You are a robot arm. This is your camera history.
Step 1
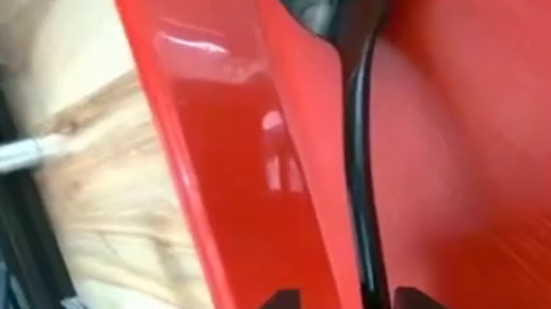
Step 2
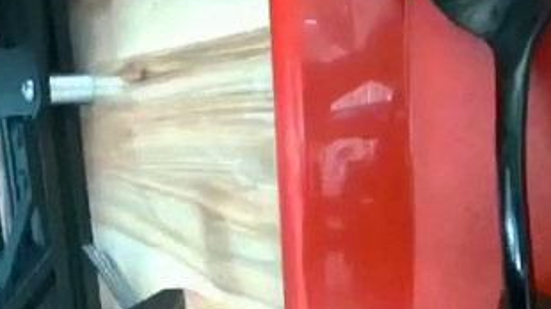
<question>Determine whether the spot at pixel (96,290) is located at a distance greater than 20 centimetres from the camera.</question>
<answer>yes</answer>
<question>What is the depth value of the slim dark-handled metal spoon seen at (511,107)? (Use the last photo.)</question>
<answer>10.0 centimetres</answer>
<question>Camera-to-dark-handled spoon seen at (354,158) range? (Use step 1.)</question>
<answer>10.2 centimetres</answer>
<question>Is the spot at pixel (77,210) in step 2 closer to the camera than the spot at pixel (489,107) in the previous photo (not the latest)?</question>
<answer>no</answer>
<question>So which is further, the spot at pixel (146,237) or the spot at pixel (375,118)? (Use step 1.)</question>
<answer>the spot at pixel (146,237)</answer>
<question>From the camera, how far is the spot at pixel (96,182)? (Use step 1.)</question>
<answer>22.2 centimetres</answer>
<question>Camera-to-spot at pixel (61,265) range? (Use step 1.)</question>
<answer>28.5 centimetres</answer>
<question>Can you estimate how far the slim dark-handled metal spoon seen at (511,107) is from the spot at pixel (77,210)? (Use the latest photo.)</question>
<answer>22.9 centimetres</answer>
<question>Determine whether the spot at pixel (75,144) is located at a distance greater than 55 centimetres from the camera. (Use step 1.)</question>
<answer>no</answer>
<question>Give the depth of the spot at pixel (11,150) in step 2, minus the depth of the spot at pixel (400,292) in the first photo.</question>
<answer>19.3 centimetres</answer>
